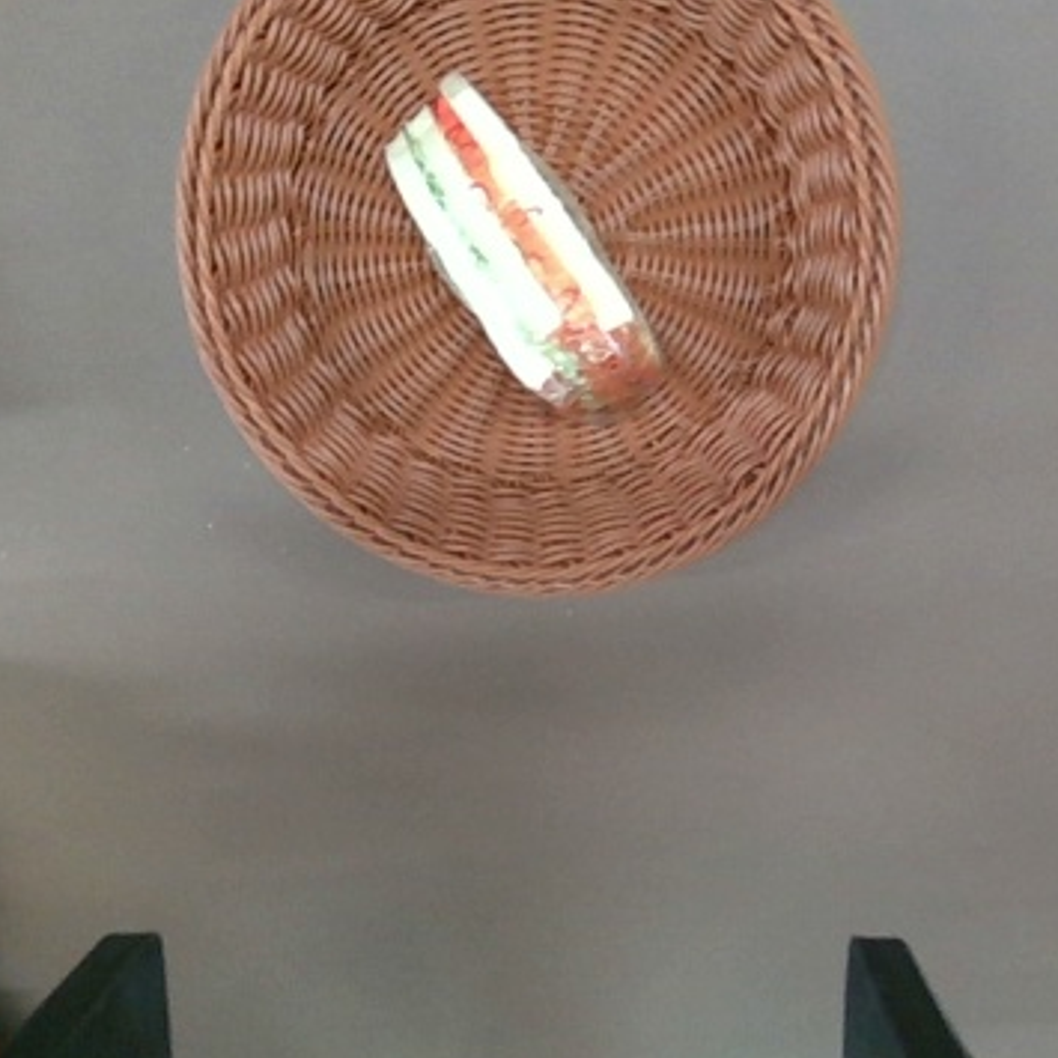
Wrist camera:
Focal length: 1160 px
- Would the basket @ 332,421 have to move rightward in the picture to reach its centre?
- yes
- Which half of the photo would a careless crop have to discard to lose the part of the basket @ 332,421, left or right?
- left
